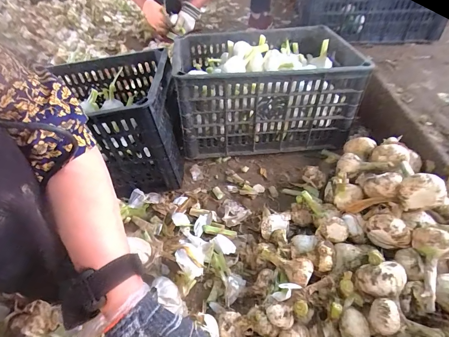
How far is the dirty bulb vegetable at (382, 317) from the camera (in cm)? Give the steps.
Edge pixels: (384, 298), (384, 335)
Real size ≈ 4.9 cm
Size in the image = 335 - 298 = 37 px
Focal length ≈ 270 px
Depth = focal length * real size / size in the image = 270 * 4.9 / 37 = 35.8 cm
